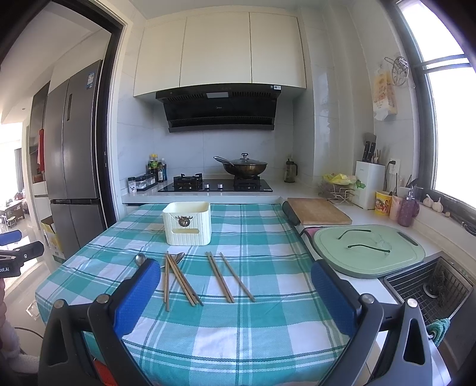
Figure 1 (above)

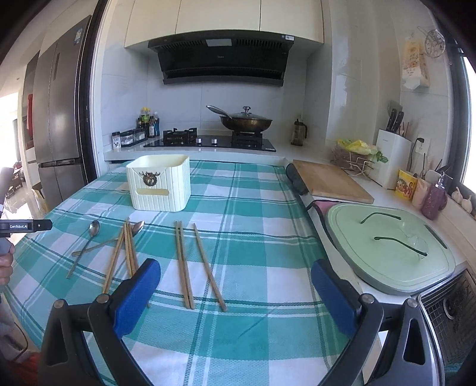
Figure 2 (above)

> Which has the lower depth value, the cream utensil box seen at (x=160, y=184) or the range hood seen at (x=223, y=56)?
The cream utensil box.
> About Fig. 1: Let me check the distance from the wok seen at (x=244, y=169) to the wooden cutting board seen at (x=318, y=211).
611mm.
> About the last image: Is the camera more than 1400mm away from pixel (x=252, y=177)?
No.
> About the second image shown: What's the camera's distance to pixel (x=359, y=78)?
641mm.
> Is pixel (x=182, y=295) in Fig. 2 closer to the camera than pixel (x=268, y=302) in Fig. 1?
Yes.
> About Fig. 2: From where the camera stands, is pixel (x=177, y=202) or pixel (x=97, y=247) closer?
Pixel (x=97, y=247).
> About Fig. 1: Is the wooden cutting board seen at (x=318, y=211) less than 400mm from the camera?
No.
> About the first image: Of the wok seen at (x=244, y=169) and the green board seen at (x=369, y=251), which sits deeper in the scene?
The wok.
